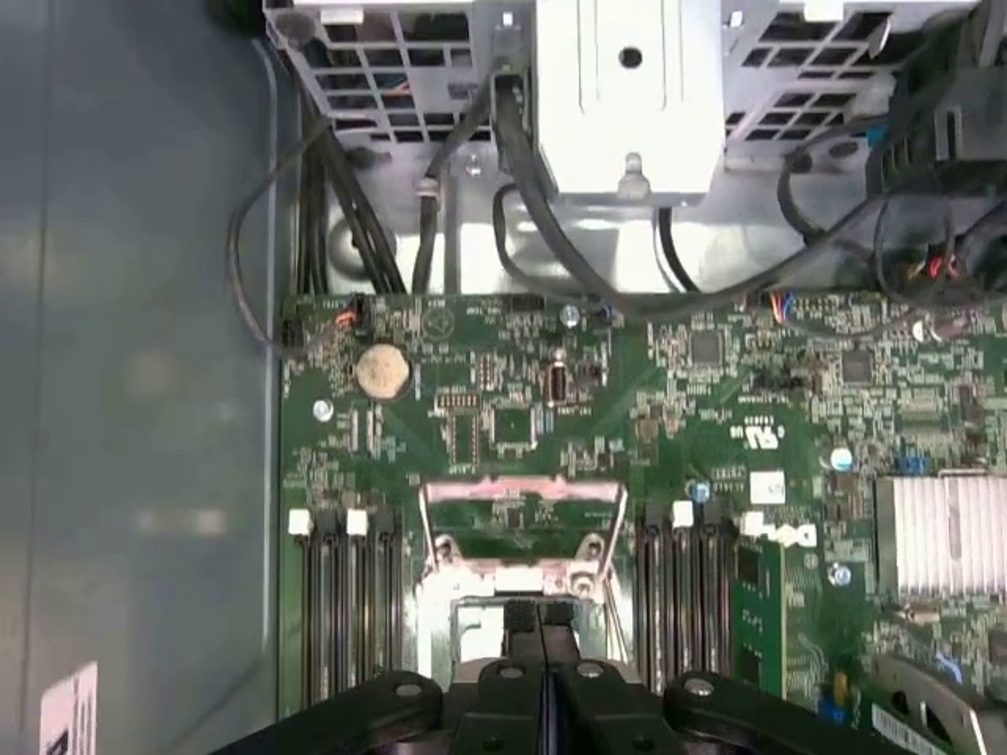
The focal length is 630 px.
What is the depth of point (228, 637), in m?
0.197
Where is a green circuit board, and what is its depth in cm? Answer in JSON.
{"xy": [521, 378], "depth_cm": 23.8}
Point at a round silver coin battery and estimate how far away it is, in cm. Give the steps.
Position in the image: (381, 370)
Edge pixels: (363, 391), (403, 351)
Span in the image = √((403 − 363)² + (391 − 351)²) = 57 px
Physical span ≈ 2.1 cm
Depth = focal length × physical span / span in the image = 630 × 2.1 / 57 = 23.2 cm
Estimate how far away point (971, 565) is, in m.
0.223
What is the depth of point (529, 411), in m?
0.238
